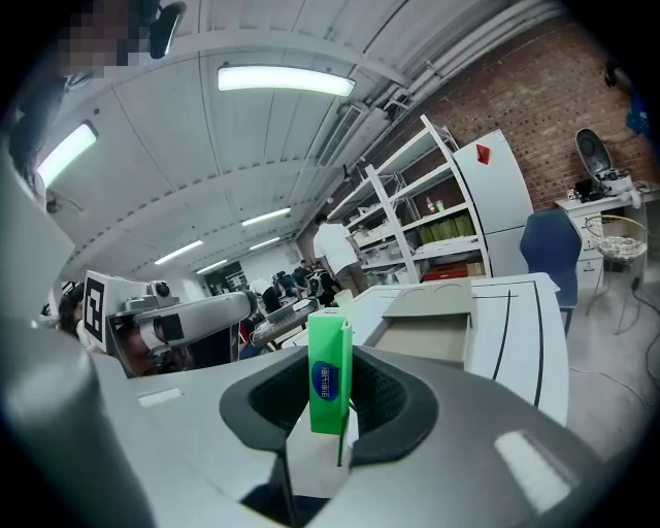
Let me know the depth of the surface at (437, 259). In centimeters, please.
around 211.9 cm
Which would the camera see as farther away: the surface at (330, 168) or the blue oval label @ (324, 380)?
the surface at (330, 168)
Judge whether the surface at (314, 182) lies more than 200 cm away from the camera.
yes
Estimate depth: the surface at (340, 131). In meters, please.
around 1.796 m
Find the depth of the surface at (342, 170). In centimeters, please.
around 320.1 cm
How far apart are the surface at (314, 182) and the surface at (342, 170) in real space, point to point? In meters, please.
around 0.722 m
